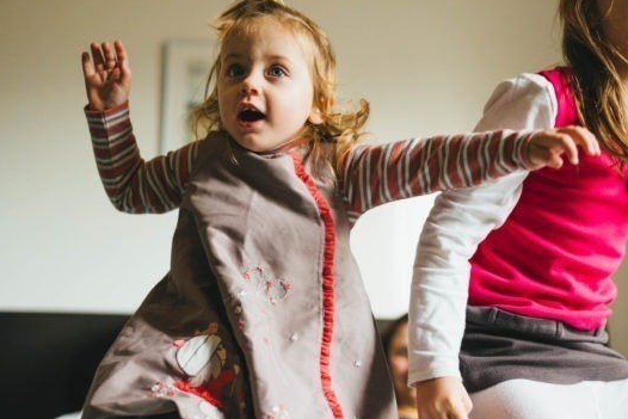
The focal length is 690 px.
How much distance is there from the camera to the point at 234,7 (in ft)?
2.92

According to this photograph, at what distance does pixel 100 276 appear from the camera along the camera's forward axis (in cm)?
230

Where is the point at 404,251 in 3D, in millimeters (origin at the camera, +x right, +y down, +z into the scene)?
(306, 142, 2312)

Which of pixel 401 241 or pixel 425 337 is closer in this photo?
pixel 425 337

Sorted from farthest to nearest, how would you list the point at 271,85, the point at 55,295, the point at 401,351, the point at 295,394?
1. the point at 55,295
2. the point at 401,351
3. the point at 271,85
4. the point at 295,394

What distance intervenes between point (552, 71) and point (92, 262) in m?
1.82

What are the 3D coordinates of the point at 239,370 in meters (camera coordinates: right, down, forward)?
(-0.07, 0.16, 0.67)

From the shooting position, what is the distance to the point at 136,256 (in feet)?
7.60

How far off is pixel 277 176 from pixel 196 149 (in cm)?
13

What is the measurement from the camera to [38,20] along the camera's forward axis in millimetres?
2467

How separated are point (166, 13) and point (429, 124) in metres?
1.01

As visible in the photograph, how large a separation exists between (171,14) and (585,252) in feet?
6.39

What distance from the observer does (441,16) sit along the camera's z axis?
2.44 metres

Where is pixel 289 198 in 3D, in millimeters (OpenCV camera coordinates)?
(-27, -12, 769)

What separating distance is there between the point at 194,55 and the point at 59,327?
1.02 meters

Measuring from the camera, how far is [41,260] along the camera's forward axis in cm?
232

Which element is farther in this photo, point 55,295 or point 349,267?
point 55,295

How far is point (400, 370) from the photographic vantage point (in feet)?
6.33

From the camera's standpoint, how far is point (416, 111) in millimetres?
2389

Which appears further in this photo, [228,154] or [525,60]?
[525,60]

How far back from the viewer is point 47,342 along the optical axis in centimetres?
212

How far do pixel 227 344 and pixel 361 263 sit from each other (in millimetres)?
1627

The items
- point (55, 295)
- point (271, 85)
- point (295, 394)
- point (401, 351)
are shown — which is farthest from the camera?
point (55, 295)
